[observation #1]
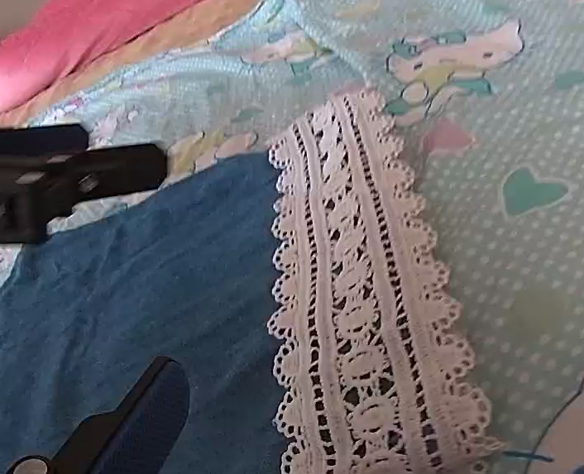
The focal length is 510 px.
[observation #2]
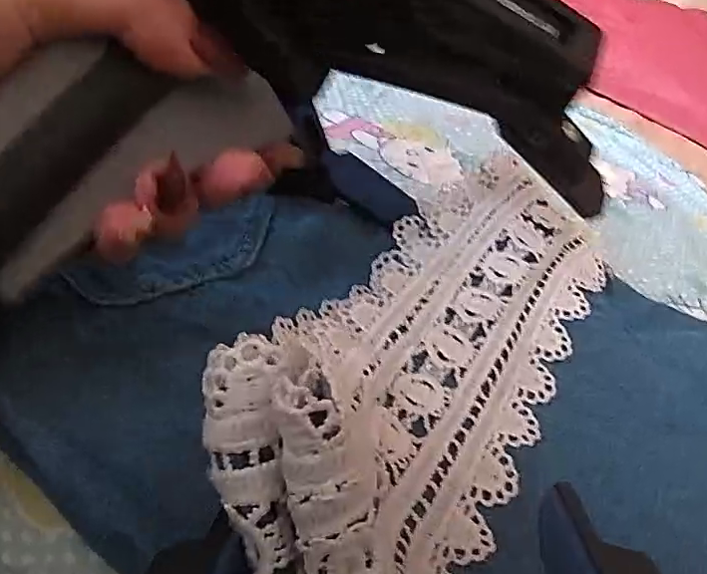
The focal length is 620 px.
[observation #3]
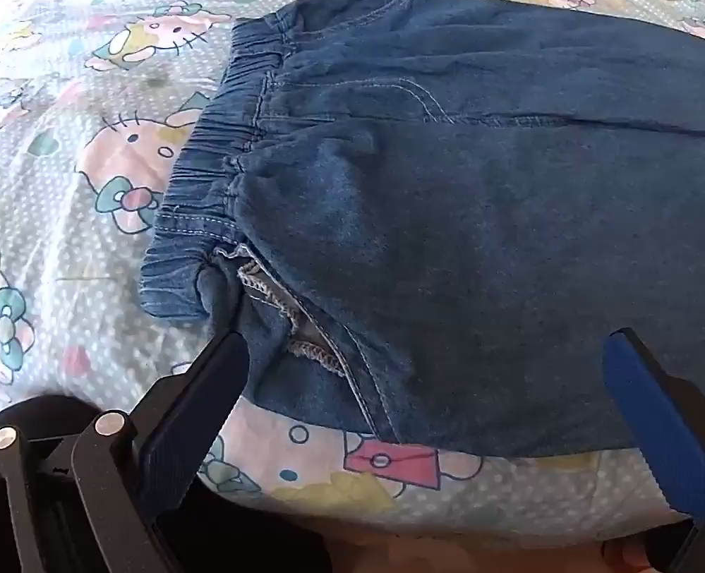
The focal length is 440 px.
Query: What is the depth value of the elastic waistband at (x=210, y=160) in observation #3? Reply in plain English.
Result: I'd estimate 184 mm.
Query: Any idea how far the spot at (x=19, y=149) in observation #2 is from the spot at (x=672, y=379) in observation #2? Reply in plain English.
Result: About 220 mm.
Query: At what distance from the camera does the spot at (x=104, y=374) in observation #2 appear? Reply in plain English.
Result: Depth: 159 mm.
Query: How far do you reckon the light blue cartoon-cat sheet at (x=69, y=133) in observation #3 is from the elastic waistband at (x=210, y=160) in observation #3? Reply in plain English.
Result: My estimate is 134 mm.
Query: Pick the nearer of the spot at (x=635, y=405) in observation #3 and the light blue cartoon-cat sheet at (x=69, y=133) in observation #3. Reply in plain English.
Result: Should be the spot at (x=635, y=405) in observation #3.
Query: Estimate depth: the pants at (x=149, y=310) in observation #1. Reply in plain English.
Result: The depth is 251 mm.
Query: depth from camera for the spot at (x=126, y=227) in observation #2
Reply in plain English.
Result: It's 136 mm away.
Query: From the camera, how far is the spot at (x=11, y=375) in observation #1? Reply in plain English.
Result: Around 282 mm.
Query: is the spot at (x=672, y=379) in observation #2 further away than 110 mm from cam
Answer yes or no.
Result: yes
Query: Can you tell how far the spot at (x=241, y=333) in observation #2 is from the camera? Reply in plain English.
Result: Looks like 183 mm.
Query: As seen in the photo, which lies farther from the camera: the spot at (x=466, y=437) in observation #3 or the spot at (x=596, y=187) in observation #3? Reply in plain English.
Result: Probably the spot at (x=596, y=187) in observation #3.
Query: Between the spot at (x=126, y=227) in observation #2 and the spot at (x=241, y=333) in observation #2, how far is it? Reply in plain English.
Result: 58 mm or so.
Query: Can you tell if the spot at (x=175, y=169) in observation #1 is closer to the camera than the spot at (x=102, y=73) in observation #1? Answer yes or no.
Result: yes
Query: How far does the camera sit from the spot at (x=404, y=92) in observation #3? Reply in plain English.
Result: Close to 219 mm.
